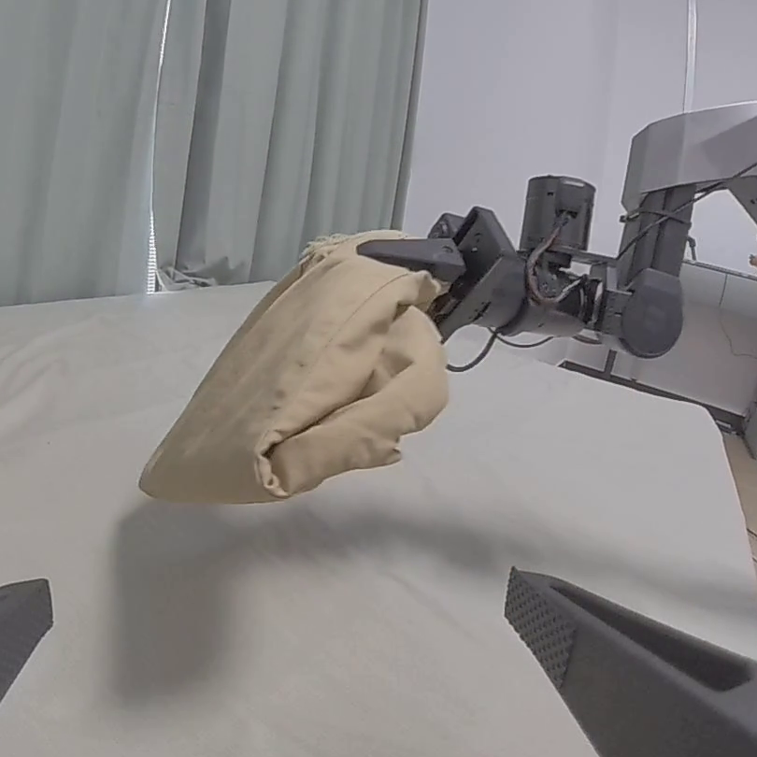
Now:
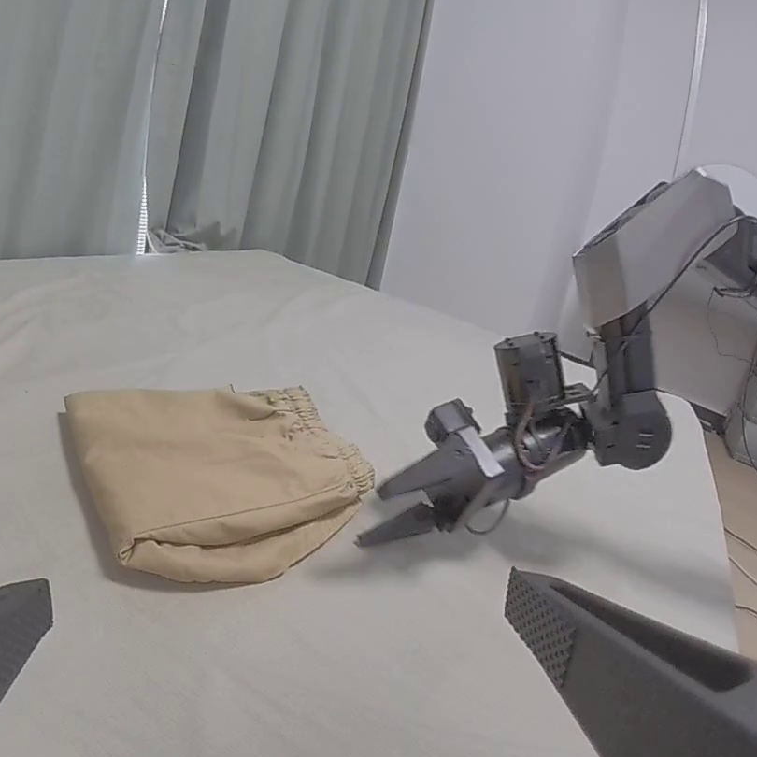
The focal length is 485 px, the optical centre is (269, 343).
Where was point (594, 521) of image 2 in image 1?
[617, 541]
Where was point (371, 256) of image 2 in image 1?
hidden
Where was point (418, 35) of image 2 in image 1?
[412, 58]
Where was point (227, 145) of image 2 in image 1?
[231, 179]
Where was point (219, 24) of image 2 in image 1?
[216, 61]
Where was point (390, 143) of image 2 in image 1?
[391, 167]
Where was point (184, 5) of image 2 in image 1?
[181, 44]
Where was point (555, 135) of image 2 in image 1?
[555, 148]
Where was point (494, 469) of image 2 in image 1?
moved
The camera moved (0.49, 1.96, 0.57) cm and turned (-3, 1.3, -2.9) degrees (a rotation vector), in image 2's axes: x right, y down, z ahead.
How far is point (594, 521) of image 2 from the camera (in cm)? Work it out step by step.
In image 1: (617, 541)
Lens distortion: too large to triangulate
Depth by eye ≈ 46.3 cm
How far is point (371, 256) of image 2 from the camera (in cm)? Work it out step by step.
In image 1: hidden, so can't triangulate
Depth by eye ≈ 228.5 cm
